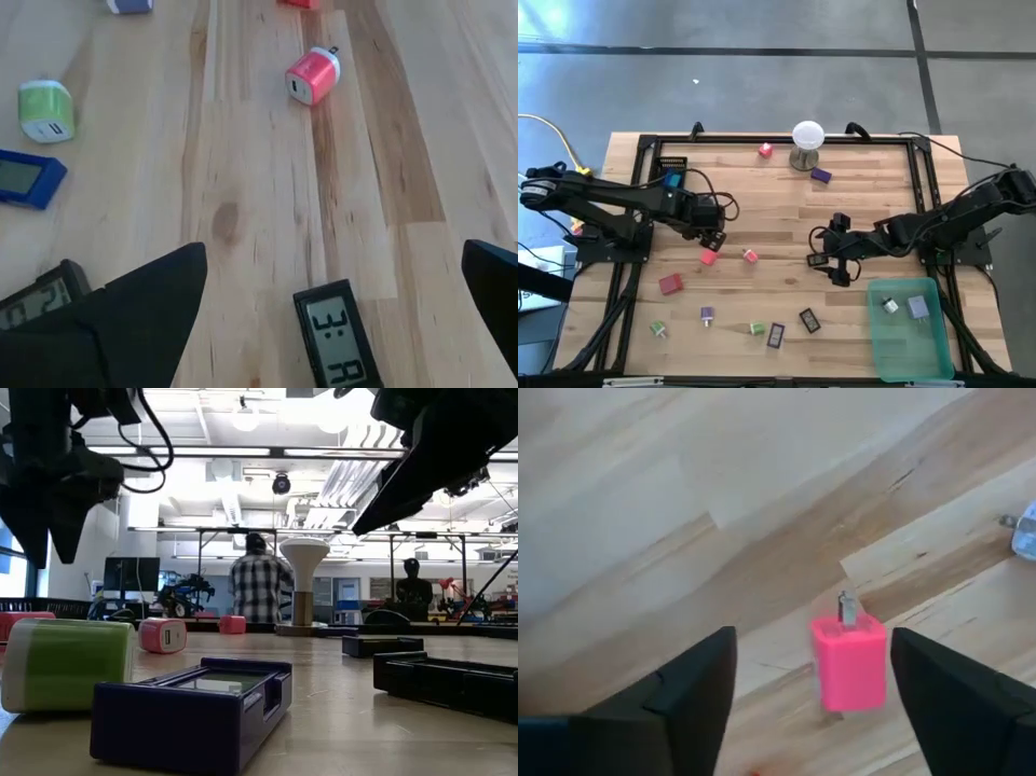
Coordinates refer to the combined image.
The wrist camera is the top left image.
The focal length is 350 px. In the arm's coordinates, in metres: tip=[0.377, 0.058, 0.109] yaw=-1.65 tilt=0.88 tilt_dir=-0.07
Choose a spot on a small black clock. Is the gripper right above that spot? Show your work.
Small black clock: pixel (328, 350)
Where the gripper would land: (330, 317)
Offset right in the picture: about -0.001 m
Offset up in the picture: about -0.018 m
Picture right, in the arm's axes = (cos(yaw), sin(yaw)) = (cos(-1.65), sin(-1.65)) = (-0.079, -0.997)
Picture up, in the arm's axes = (-sin(yaw), cos(yaw)) = (0.997, -0.079)
Move = offset right * picture right + offset up * picture up = -0.001 * (-0.079, -0.997) + (-0.018) * (0.997, -0.079) = (-0.018, 0.002) m
Goal = tip + move = (0.377, 0.058) + (-0.018, 0.002) = (0.359, 0.060) m
Distance to move = sqrt((-0.018)^2 + 0.002^2) = 0.018 m
Lined up (within 0.02 m)? 0.018 < 0.02, so yes
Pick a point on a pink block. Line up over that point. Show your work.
Pink block: pixel (311, 74)
Where the gripper would land: (330, 317)
Offset right in the picture: about -0.011 m
Offset up in the picture: about 0.174 m
Picture right, in the arm's axes = (cos(yaw), sin(yaw)) = (cos(-1.65), sin(-1.65)) = (-0.079, -0.997)
Picture up, in the arm's axes = (-sin(yaw), cos(yaw)) = (0.997, -0.079)
Move = offset right * picture right + offset up * picture up = -0.011 * (-0.079, -0.997) + 0.174 * (0.997, -0.079) = (0.174, -0.003) m
Goal = tip + move = (0.377, 0.058) + (0.174, -0.003) = (0.551, 0.055) m
Distance to move = sqrt(0.174^2 + (-0.003)^2) = 0.174 m
Lined up to begin with (within 0.02 m)? 0.174 >= 0.02, so no
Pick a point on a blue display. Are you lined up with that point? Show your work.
Blue display: pixel (6, 176)
Where the gripper would land: (330, 317)
Offset right in the picture: about -0.218 m
Offset up in the picture: about 0.087 m
Picture right, in the arm's axes = (cos(yaw), sin(yaw)) = (cos(-1.65), sin(-1.65)) = (-0.079, -0.997)
Picture up, in the arm's axes = (-sin(yaw), cos(yaw)) = (0.997, -0.079)
Move = offset right * picture right + offset up * picture up = -0.218 * (-0.079, -0.997) + 0.087 * (0.997, -0.079) = (0.104, 0.210) m
Goal = tip + move = (0.377, 0.058) + (0.104, 0.210) = (0.481, 0.268) m
Distance to move = sqrt(0.104^2 + 0.210^2) = 0.234 m
Lined up (within 0.02 m)? 0.234 >= 0.02, so no
